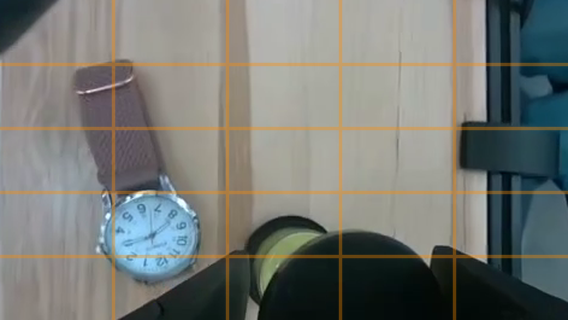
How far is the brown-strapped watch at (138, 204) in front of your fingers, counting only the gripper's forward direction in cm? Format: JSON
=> {"value_cm": 4.9}
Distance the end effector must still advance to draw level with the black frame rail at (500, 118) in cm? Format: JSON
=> {"value_cm": 12.0}
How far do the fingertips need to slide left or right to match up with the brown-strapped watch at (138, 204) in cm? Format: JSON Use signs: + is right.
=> {"right_cm": -7.9}
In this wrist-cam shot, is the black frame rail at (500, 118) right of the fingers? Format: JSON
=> {"value": true}
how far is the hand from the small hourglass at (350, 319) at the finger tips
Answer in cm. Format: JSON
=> {"value_cm": 2.5}
